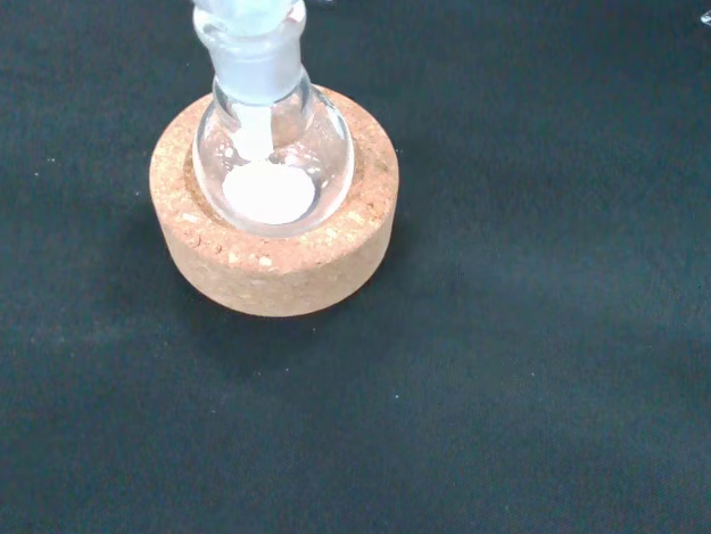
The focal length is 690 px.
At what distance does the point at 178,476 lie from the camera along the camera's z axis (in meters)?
0.199

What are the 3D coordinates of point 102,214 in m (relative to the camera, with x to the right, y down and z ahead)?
(-0.088, -0.018, 0.245)

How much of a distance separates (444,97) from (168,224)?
5.23 inches

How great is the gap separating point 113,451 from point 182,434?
20 millimetres

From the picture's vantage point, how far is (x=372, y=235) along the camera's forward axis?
21.3 centimetres

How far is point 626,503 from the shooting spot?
0.203 m

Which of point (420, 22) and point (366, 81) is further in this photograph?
point (420, 22)

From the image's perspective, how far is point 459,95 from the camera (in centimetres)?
28.7

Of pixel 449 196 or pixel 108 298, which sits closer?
pixel 108 298

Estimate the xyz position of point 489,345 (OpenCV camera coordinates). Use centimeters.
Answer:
(4.4, 2.6, 22.7)

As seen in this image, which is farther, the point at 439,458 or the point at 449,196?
the point at 449,196

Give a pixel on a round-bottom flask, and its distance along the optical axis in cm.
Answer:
(273, 153), 20.4 cm

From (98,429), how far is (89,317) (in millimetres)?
38

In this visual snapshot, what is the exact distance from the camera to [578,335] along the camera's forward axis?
23.1cm

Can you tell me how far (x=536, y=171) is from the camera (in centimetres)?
26.8

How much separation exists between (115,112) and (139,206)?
0.047 metres

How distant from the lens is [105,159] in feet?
0.846

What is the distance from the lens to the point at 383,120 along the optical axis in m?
0.277
